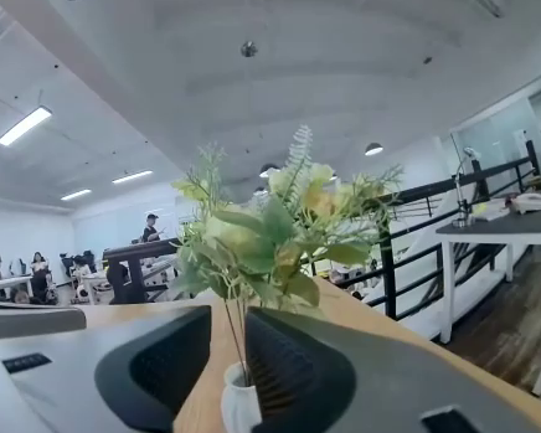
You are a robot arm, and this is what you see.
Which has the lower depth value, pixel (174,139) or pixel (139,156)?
pixel (174,139)

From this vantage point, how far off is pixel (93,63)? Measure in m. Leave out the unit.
0.6

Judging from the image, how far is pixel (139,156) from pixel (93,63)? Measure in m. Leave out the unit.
4.3

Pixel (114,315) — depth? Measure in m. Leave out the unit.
0.6

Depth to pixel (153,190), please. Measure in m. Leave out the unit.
4.7

